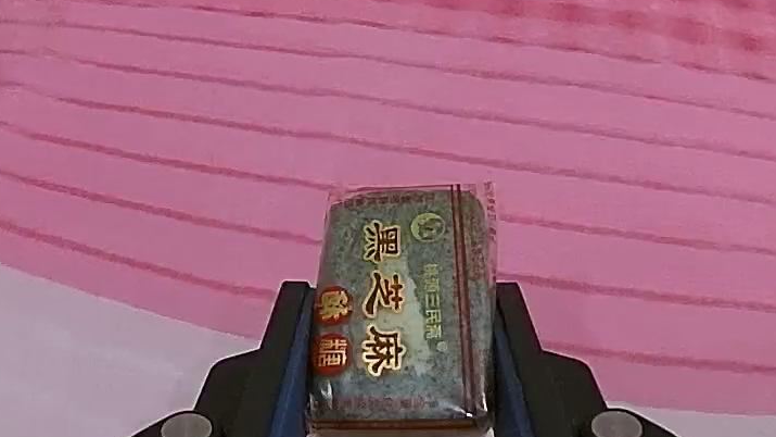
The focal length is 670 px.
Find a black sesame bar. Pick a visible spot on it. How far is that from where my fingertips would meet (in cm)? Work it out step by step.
Where the fingertips would meet: pixel (403, 315), depth ≈ 12.9 cm
Black sesame bar: pixel (406, 317), depth ≈ 10.8 cm
Forward = object depth - fingertip depth = 10.8 - 12.9 = -2.1 cm
Right of the fingertips ≈ 0.0 cm
Down from the fingertips ≈ -0.6 cm
Straight-line distance = √(forward² + right² + down²) = √((-2.1)² + 0.0² + (-0.6)²) = 2.2 cm
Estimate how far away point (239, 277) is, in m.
0.187
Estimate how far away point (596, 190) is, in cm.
20.3
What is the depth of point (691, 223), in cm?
19.2
